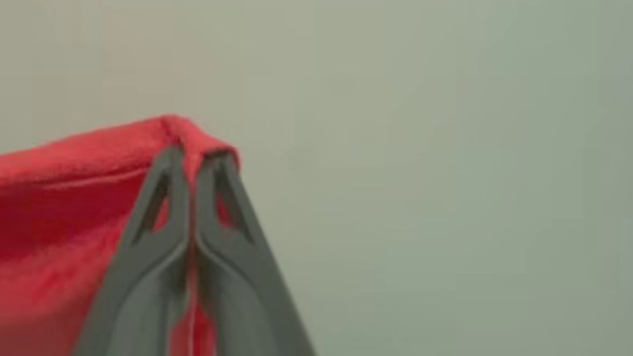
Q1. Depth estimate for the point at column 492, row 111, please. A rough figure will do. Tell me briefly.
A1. About 47cm.

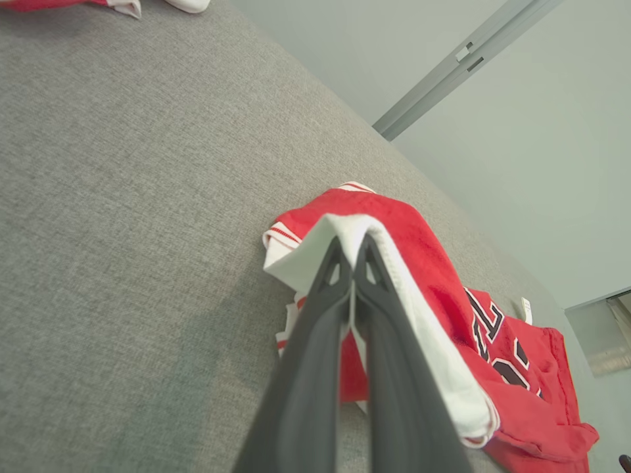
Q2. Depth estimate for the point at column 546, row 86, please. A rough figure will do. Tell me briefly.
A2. About 61cm.

